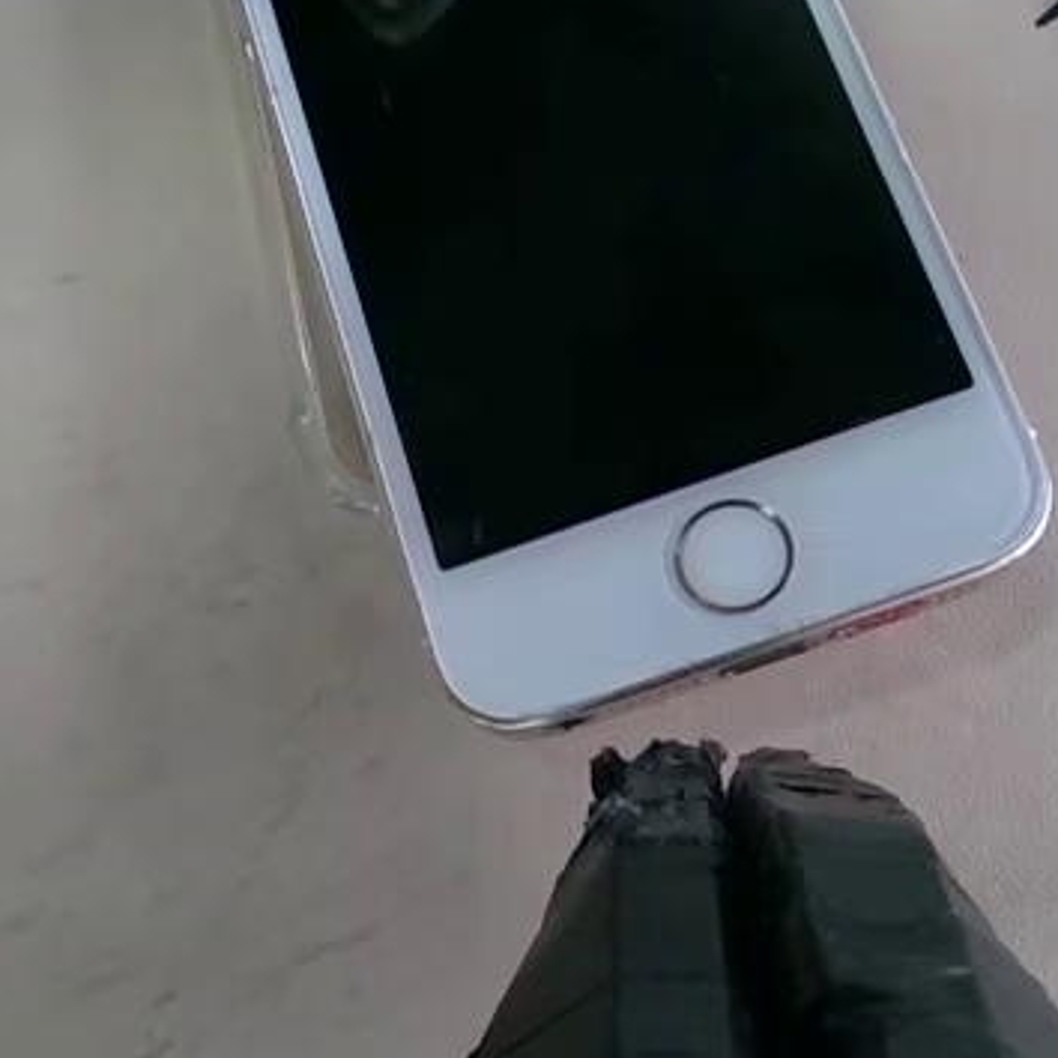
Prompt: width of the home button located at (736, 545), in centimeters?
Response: 1.1 centimeters

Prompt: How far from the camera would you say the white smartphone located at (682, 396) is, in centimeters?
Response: 11.2 centimeters

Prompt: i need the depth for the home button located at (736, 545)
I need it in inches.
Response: 4.3 inches

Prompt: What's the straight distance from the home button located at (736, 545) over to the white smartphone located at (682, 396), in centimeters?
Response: 1.6 centimeters

